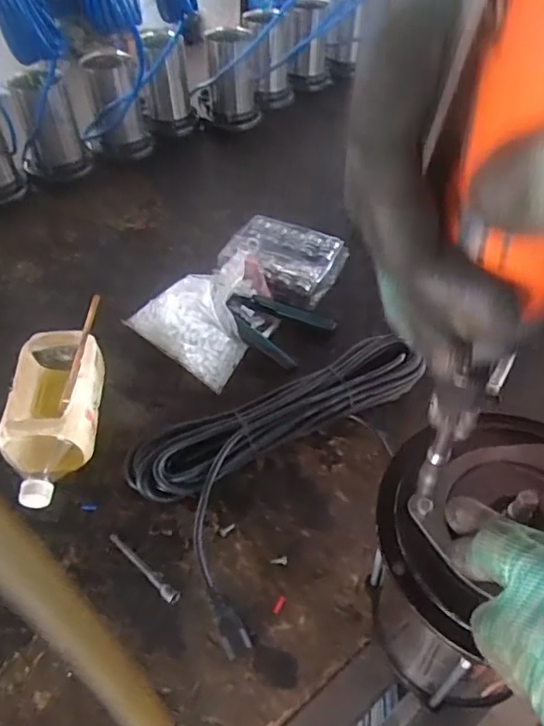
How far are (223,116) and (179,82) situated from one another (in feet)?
0.369

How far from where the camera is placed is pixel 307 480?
2.057 ft

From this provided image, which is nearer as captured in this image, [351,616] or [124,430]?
[351,616]

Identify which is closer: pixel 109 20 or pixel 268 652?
pixel 268 652

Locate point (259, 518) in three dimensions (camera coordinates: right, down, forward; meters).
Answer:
(-0.013, 0.163, 0.582)

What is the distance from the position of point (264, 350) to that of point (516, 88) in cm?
59.4

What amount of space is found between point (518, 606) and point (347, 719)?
32.5 centimetres

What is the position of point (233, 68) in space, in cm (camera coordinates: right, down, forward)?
(-7.5, -58.0, 108.8)

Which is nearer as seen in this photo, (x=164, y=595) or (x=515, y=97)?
(x=515, y=97)

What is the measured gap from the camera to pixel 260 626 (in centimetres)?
51.7

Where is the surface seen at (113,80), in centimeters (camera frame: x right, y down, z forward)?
(-28.6, -50.8, 99.4)

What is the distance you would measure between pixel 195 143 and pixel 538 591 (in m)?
1.090

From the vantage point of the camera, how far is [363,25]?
1.196m

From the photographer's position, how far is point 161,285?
850 mm

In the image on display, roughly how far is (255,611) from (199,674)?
2.82 inches

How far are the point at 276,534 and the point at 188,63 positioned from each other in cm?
92.4

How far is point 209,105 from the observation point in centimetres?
115.8

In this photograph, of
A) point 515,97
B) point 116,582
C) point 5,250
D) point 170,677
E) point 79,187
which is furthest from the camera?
point 79,187

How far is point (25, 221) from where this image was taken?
0.948 meters

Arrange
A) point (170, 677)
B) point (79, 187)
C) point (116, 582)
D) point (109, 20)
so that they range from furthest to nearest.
point (79, 187) > point (109, 20) > point (116, 582) > point (170, 677)

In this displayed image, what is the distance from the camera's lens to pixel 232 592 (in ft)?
1.771

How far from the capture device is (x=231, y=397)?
28.08 inches

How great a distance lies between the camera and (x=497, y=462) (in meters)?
0.323
